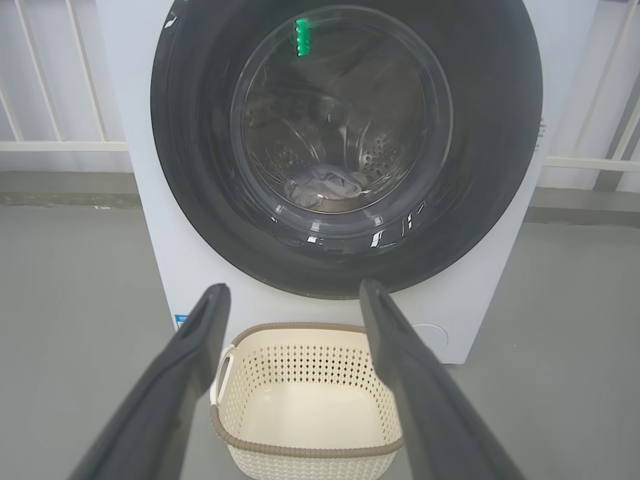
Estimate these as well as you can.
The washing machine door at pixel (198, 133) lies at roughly 40.8 centimeters from the camera.
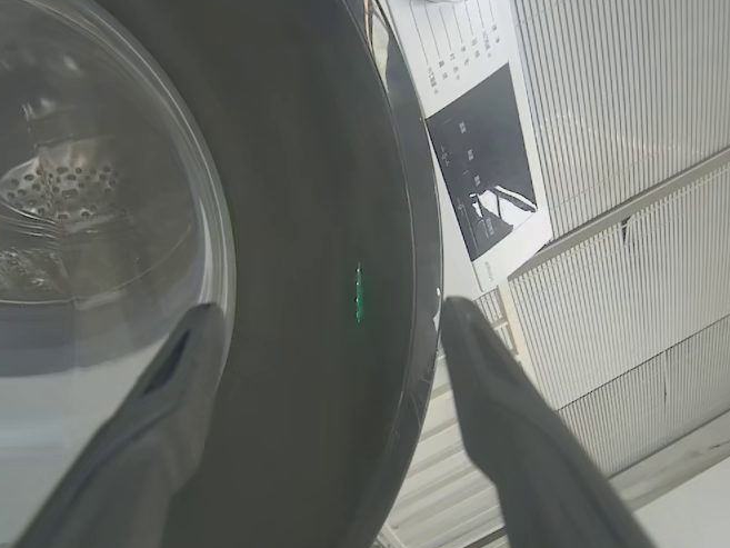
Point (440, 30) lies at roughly 33.2 centimeters from the camera.
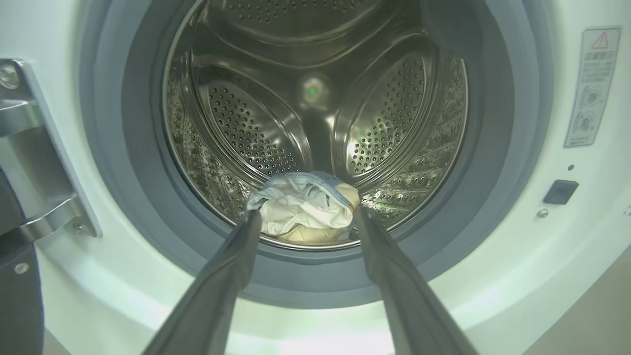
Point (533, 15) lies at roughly 12.2 centimeters from the camera.
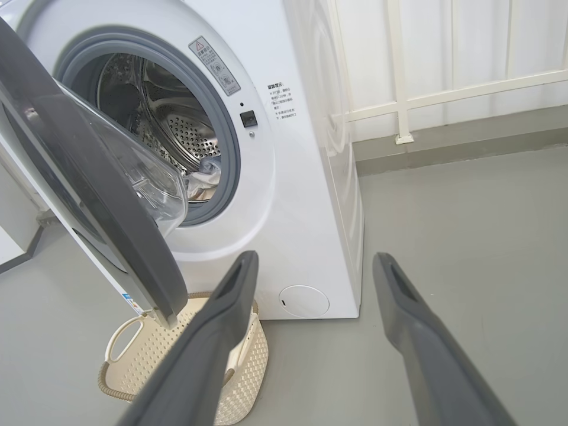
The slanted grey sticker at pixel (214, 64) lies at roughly 39.1 centimeters from the camera.
